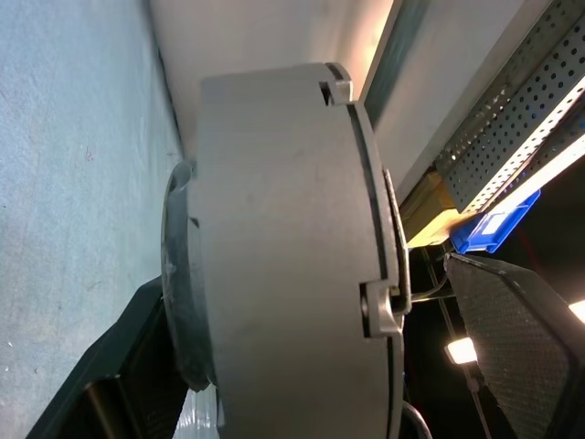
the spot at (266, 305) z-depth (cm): 6.2
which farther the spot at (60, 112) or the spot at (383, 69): spot at (383, 69)
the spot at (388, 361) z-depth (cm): 6.4
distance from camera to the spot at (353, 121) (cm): 7.1
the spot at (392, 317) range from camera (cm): 6.4
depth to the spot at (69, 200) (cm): 22.3
